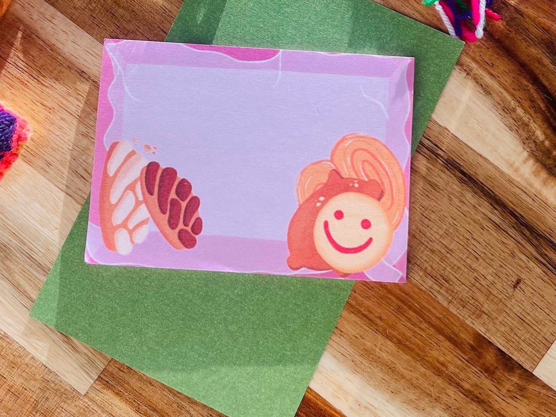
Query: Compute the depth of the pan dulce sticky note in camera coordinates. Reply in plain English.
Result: Relative to the camera, the pan dulce sticky note sits at a depth of 0.263 metres.
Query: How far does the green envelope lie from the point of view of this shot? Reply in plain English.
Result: In camera coordinates, the green envelope has a depth of 0.265 metres.
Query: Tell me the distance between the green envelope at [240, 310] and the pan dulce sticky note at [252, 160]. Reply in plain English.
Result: Between the green envelope at [240, 310] and the pan dulce sticky note at [252, 160], the distance is 0.049 metres.
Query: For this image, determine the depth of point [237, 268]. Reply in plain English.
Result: The depth at point [237, 268] is 0.263 metres.
